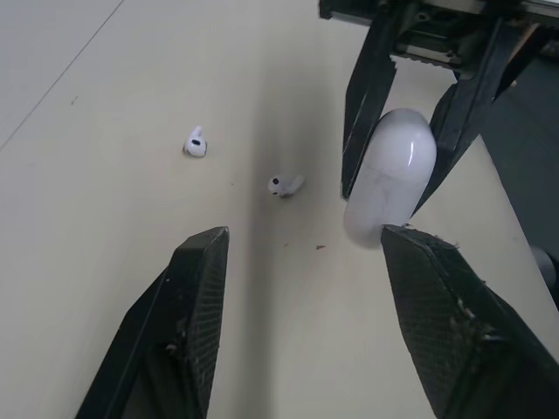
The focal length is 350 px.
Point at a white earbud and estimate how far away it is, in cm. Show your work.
Position in the image: (195, 146)
Endpoints: (189, 136), (206, 148)
Span in pixels = √((206 − 189)² + (148 − 136)²) = 21 px
Real span ≈ 1.4 cm
Distance = focal length × real span ÷ span in pixels = 350 × 1.4 ÷ 21 = 23.3 cm
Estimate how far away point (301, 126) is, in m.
0.28
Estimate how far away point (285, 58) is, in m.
0.34
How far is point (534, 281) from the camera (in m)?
0.21
